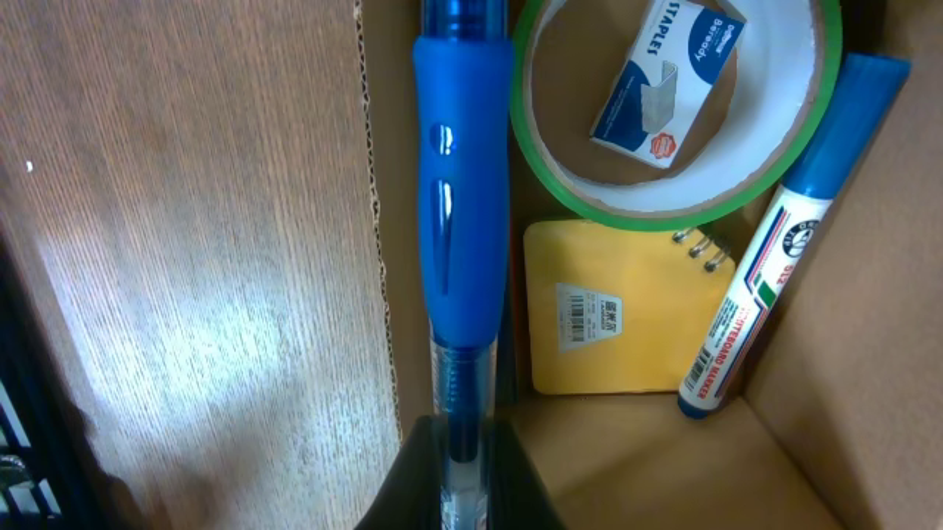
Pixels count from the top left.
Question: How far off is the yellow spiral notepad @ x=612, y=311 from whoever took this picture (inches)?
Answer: Roughly 7.7 inches

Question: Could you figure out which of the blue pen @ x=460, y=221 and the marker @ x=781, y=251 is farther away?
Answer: The marker

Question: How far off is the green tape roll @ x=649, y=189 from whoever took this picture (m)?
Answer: Roughly 0.162 metres

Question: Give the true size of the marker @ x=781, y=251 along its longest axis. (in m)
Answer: Roughly 0.137 metres

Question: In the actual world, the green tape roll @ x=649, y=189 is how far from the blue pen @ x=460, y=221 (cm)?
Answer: Roughly 11.4 centimetres

